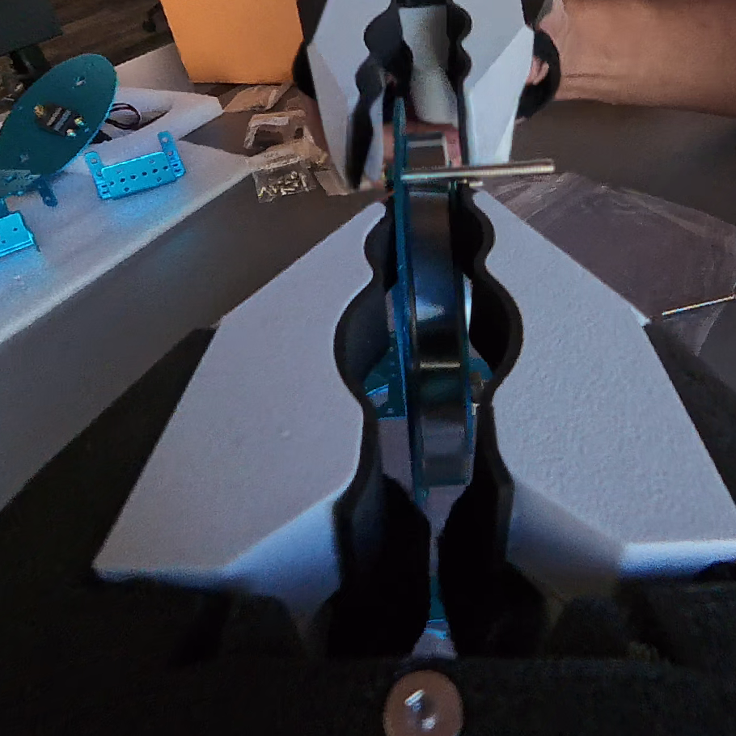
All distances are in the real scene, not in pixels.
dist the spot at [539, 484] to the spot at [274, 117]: 19.3 inches
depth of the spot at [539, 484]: 2.9 inches
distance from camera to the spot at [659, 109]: 17.1 inches
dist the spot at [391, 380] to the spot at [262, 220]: 11.0 inches
